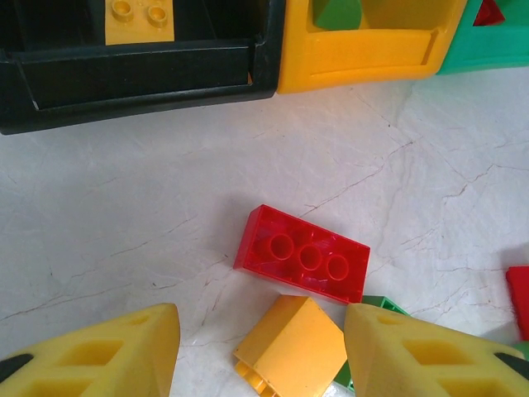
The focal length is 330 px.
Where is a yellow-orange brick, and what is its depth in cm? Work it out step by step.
Location: (139, 16)
Edges: (105, 22), (173, 22)
Apparent size = 173 - 105 = 68 px
Actual size ≈ 3.2 cm
Distance = focal length × actual size / apparent size = 330 × 3.2 / 68 = 15.5 cm
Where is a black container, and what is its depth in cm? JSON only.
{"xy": [141, 78], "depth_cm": 13.4}
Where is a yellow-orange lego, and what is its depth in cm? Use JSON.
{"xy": [289, 342], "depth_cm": 13.5}
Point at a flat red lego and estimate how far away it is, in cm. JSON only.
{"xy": [302, 252], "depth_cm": 16.0}
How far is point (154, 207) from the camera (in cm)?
16.1
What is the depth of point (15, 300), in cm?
13.2
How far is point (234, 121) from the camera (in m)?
0.187
